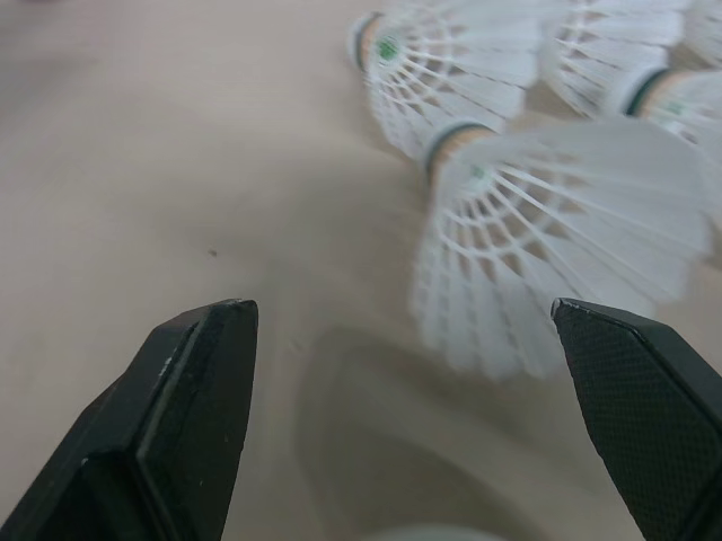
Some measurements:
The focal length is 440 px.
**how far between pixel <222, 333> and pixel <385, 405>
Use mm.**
48 mm

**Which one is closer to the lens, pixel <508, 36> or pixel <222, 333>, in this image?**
Pixel <222, 333>

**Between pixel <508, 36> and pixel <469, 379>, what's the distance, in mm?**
127 mm

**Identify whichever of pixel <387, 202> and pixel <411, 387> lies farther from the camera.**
Pixel <387, 202>

